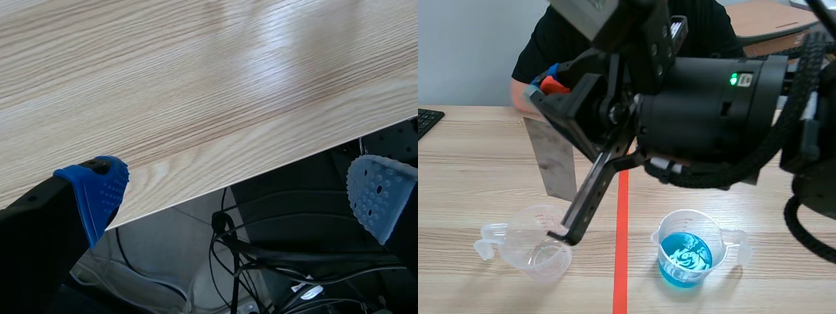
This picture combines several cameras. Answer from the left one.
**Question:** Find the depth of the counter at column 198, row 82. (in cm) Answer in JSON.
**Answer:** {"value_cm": 23.3}

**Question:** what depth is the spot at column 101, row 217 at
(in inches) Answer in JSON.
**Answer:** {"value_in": 3.8}

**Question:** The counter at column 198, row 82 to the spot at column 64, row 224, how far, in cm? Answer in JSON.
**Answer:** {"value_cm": 17.4}

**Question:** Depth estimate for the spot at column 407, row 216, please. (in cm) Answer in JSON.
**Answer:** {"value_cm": 8.2}

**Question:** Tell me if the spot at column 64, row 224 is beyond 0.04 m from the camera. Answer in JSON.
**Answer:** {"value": true}

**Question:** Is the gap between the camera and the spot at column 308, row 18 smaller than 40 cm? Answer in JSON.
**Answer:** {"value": true}

